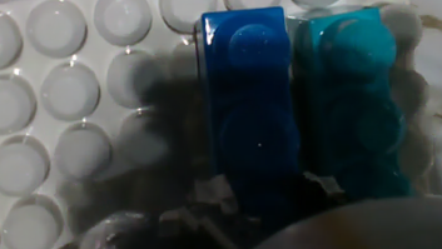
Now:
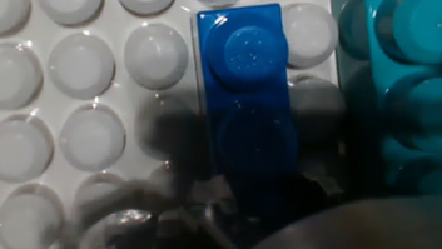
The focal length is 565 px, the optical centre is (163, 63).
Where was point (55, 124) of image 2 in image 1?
[49, 143]
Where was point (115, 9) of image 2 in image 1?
[97, 39]
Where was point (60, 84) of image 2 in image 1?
[52, 110]
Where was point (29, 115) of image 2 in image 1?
[25, 135]
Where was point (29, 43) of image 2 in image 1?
[21, 71]
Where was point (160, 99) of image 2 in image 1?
[141, 116]
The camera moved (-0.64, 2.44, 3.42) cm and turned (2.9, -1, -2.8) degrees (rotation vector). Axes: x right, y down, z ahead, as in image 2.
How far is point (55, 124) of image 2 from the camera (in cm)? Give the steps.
Same point in image 1: (49, 143)
Lens distortion: small
Corrected for the turn = (49, 143) rotated by (-2.9, 1, 2.8) degrees = (54, 167)
Disparity in y = 167 − 124 = 43 px
Pixels from centre = 167 − 63 = 104 px
Depth = (focal length × move down − pixels from centre × move ahead) ÷ disparity = (565 × 2.44 − 104 × 3.42) ÷ 43 = (1378.6 − 355.68) ÷ 43 = 1022.92 ÷ 43 = 23.8 cm
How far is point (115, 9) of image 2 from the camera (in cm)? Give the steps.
Same point in image 1: (97, 39)
Lens distortion: small
Corrected for the turn = (97, 39) rotated by (-2.9, 1, 2.8) degrees = (108, 65)
Disparity in y = 65 − 9 = 56 px
Pixels from centre = 65 − 63 = 2 px
Depth = (focal length × move down − pixels from centre × move ahead) ÷ disparity = (565 × 2.44 − 2 × 3.42) ÷ 56 = (1378.6 − 6.84) ÷ 56 = 1371.76 ÷ 56 = 24.5 cm
